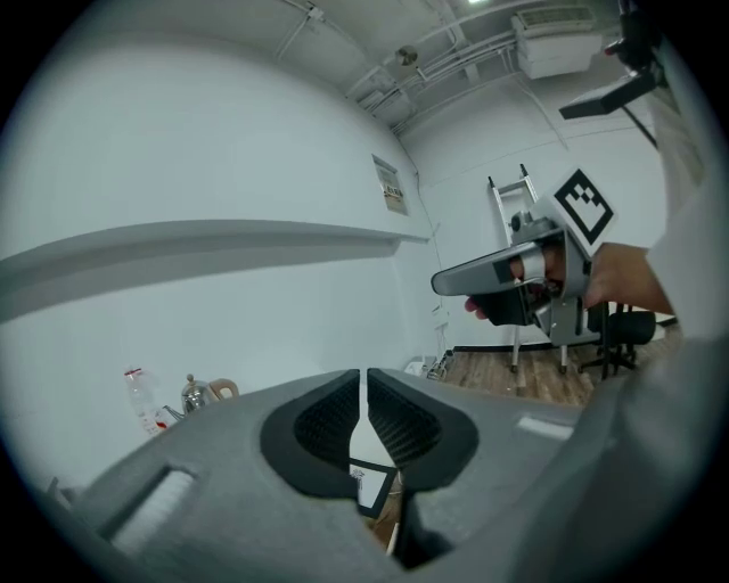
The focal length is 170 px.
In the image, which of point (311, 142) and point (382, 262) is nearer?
point (311, 142)

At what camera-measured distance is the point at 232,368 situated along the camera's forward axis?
20.43 inches

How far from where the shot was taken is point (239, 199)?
1.589ft

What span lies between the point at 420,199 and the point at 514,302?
6.774 ft

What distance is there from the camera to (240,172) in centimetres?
48.6

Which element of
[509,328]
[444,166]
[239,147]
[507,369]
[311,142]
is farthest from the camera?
[444,166]

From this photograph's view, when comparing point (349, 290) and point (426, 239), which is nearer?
point (349, 290)

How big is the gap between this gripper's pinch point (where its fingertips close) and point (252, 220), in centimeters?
65.2

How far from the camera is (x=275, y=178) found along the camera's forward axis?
0.594m

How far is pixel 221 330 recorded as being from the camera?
0.515 m

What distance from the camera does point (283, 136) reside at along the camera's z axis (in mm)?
630

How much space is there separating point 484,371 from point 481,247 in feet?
4.052

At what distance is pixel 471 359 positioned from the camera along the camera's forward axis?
1601 millimetres

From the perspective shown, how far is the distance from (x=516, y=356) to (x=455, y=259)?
1156 millimetres

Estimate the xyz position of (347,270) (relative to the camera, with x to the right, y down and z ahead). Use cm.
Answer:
(-10.8, -10.5, 103.8)

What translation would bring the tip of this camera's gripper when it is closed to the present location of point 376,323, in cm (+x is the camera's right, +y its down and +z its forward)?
(6.7, 19.8, 105.7)

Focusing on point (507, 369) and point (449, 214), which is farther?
point (449, 214)

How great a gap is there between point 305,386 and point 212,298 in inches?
26.78

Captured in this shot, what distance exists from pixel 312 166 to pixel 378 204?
0.542m

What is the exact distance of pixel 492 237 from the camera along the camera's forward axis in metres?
1.477

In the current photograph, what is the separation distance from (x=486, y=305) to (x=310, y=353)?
30.87 inches

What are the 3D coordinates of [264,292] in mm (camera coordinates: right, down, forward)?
(-425, 19, 664)

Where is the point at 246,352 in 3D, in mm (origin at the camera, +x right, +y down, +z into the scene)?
(-465, 255, 570)

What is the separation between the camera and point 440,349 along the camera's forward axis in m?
1.737

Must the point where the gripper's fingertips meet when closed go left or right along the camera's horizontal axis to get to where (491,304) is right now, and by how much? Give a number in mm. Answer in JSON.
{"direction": "right", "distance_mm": 138}

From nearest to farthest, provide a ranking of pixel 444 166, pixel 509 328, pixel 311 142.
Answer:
pixel 311 142 → pixel 509 328 → pixel 444 166

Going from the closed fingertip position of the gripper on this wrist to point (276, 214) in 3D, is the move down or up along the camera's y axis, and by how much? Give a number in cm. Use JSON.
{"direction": "up", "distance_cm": 33.4}
